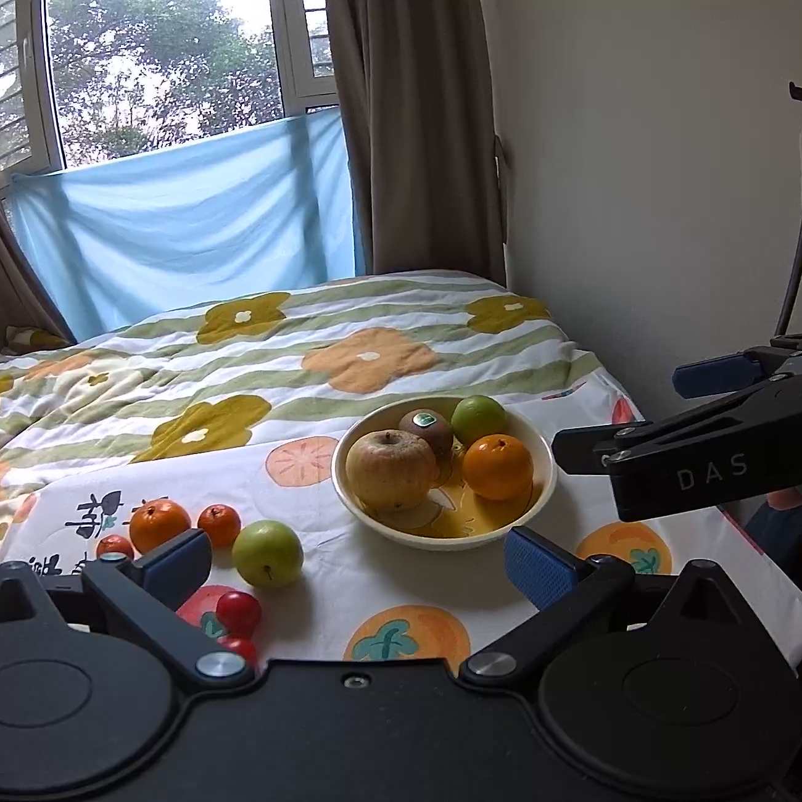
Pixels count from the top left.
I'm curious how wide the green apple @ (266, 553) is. 5.4 cm
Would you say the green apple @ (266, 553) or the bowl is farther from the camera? the bowl
